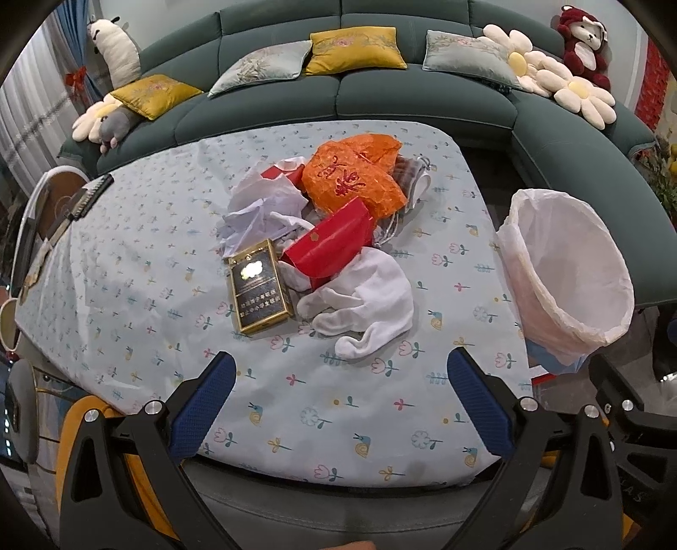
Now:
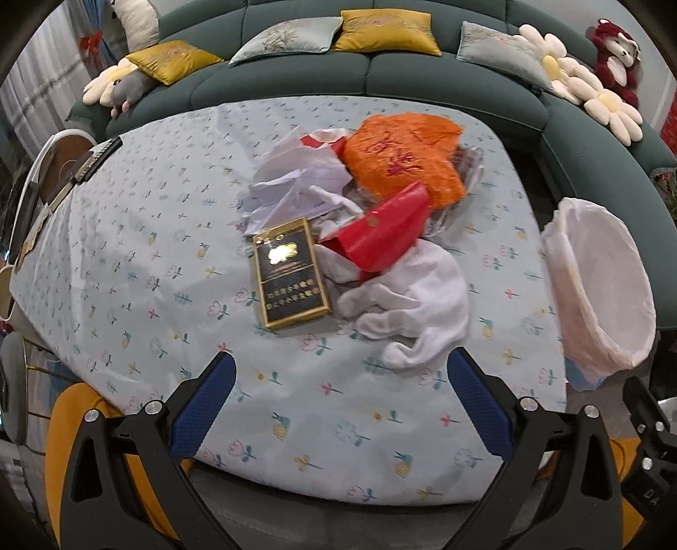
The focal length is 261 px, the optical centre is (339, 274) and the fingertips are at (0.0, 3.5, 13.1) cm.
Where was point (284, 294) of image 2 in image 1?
[254, 303]
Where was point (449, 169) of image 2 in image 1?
[390, 182]
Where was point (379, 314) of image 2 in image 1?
[330, 314]
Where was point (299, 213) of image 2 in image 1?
[265, 236]
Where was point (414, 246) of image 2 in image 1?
[359, 254]
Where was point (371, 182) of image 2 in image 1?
[324, 202]
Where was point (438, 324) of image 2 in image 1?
[383, 318]
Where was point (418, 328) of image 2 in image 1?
[364, 323]
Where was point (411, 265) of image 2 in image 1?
[355, 270]
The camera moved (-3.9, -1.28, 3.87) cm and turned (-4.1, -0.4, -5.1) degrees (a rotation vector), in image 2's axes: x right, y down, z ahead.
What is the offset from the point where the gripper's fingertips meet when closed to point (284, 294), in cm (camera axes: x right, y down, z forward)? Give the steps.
In image 1: (254, 303)
Lens distortion: too large to triangulate
Depth ≈ 21.0 cm
Right of the camera = (x − centre x) × depth ÷ focal length = (284 − 339) × 21.0 ÷ 261 = -4.4 cm
Down from the camera = (y − centre y) × depth ÷ focal length = (294 − 274) × 21.0 ÷ 261 = 1.6 cm
From the fingertips = (right, down, depth) − fingertips = (-4.4, 1.6, 21.0) − (0.0, 3.5, 13.1) = (-4.4, -1.9, 7.9) cm
Would closing now pinch that exact spot? no
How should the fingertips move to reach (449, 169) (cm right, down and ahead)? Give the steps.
In image 1: (390, 182)
Lens distortion: too large to triangulate
Depth ≈ 21.6 cm
Right of the camera ≈ 10.4 cm
Down from the camera ≈ -9.9 cm
From the fingertips = (right, down, depth) − fingertips = (10.4, -9.9, 21.6) − (0.0, 3.5, 13.1) = (10.4, -13.4, 8.5) cm
Would closing now pinch that exact spot? no
